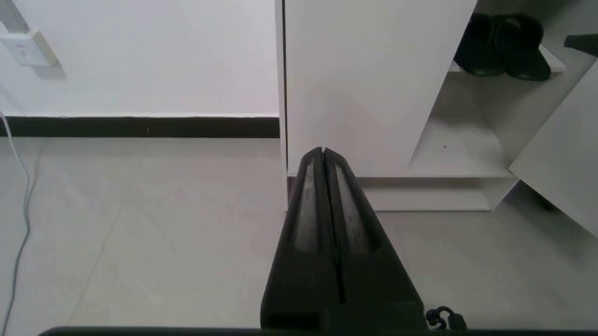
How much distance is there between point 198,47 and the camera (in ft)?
2.028

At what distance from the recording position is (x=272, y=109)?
73.4cm

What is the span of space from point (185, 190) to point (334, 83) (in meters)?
0.437

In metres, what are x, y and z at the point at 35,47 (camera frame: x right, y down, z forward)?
(-0.517, -0.249, 0.592)

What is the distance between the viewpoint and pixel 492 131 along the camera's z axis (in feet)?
2.060

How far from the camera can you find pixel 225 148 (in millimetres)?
756

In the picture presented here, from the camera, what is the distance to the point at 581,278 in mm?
585

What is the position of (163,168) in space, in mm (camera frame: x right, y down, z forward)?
(-318, -10, 718)

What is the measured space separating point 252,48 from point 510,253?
679 mm

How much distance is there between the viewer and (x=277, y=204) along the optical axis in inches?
26.22

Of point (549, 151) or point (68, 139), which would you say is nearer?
point (549, 151)

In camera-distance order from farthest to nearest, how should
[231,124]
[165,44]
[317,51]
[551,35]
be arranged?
1. [231,124]
2. [165,44]
3. [551,35]
4. [317,51]

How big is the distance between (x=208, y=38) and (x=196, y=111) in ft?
0.612

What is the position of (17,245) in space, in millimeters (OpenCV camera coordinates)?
(-562, 147, 601)

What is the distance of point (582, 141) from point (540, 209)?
12.00 inches

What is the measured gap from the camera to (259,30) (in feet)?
1.954

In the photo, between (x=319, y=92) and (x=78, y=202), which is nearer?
(x=319, y=92)

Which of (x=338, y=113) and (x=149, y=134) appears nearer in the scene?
(x=338, y=113)

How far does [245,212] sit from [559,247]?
2.183ft

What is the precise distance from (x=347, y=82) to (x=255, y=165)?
37.6 cm

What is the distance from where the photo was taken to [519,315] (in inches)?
21.32

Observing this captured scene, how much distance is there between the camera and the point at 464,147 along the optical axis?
0.602 metres

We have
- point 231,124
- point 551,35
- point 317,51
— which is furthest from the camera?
point 231,124
